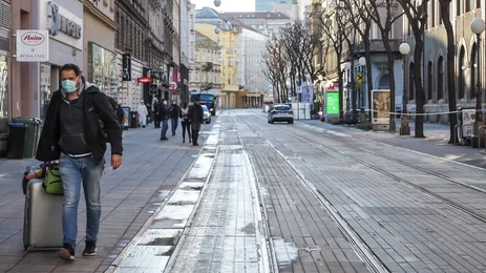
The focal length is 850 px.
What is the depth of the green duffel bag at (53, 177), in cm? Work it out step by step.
Edge pixels: (51, 162), (57, 195)
True size ≈ 32.0 cm
Size in the image = √((57 - 51)² + (195 - 162)²) = 34 px
Distance = focal length · true size / size in the image = 850 · 32.0 / 34 = 800.0 cm
